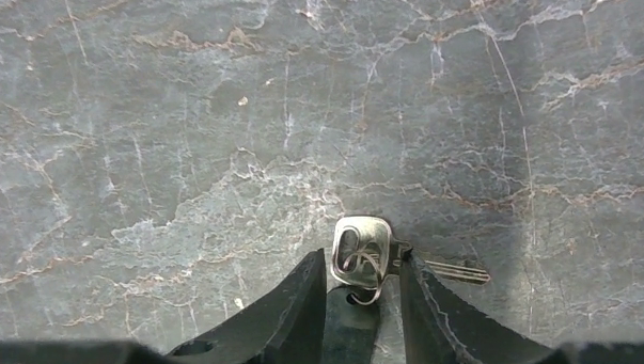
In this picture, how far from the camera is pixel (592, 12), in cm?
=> Approx. 13.2 cm.
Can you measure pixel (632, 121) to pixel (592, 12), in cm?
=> Approx. 3.5 cm.
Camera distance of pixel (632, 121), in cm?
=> Approx. 13.0 cm.
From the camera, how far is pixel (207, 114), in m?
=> Approx. 0.174 m.
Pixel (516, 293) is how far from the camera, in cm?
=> Approx. 14.3 cm.
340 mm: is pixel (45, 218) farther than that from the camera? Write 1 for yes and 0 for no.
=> 0
